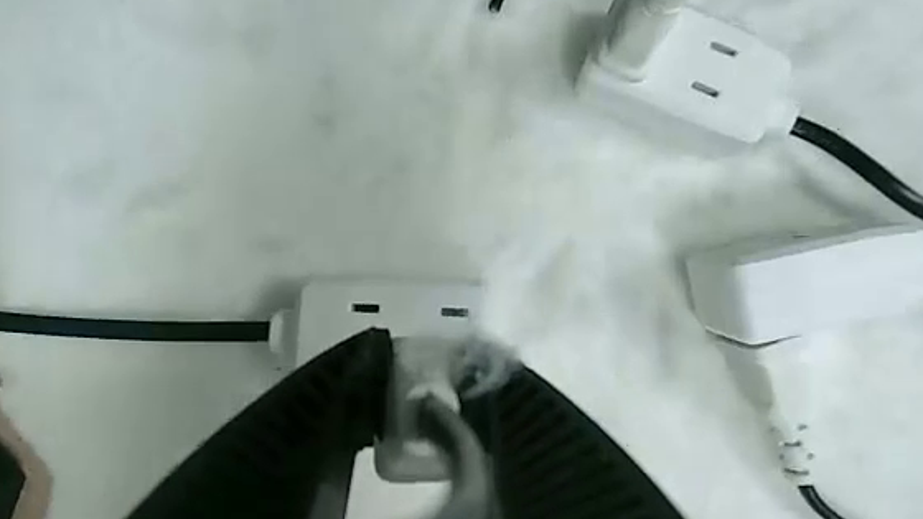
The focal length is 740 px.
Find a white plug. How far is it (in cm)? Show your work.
Position in the image: (762, 290)
Edges: (808, 239), (824, 328)
Size in the image = sqrt((824 - 808)^2 + (328 - 239)^2) = 90 px
True size: about 2.2 cm
Depth = focal length * true size / size in the image = 740 * 2.2 / 90 = 18.1 cm
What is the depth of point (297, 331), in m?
0.195
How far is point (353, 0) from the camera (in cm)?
21.8
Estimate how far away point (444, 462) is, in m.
0.118
